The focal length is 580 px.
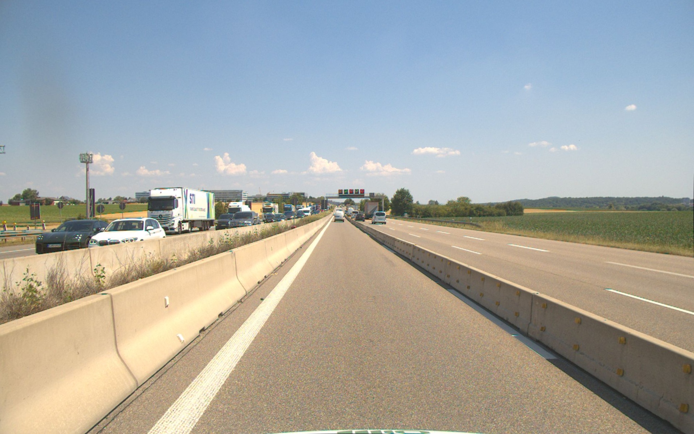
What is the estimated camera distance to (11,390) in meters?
3.36

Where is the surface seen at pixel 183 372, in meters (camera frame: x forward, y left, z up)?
(5.68, 1.65, -1.47)

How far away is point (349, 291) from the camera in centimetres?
1174

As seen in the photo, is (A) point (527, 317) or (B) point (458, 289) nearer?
(A) point (527, 317)

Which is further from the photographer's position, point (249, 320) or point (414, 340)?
point (249, 320)

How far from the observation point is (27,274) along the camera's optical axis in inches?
340

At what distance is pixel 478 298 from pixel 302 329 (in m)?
4.04

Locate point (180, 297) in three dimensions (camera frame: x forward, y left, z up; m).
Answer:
(7.00, 2.06, -0.95)

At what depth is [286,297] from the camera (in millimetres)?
10809

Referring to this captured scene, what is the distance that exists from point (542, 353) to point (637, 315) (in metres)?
3.58

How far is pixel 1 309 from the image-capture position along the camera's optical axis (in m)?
8.20

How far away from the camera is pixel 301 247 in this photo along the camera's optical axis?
86.1ft

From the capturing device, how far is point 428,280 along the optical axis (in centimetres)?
1393

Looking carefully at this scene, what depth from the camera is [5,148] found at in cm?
4255

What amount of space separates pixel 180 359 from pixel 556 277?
11434 millimetres

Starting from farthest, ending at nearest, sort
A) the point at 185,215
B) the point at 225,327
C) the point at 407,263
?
the point at 185,215 → the point at 407,263 → the point at 225,327

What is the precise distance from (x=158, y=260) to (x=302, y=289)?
191 inches

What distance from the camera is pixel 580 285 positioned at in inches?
521

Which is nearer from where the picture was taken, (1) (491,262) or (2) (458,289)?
(2) (458,289)

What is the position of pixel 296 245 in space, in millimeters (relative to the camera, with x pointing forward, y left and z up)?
(24516, 2377, -1278)

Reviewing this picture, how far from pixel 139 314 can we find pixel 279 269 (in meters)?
10.4

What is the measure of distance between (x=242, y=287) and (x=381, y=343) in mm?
4443

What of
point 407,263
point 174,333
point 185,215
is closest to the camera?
point 174,333
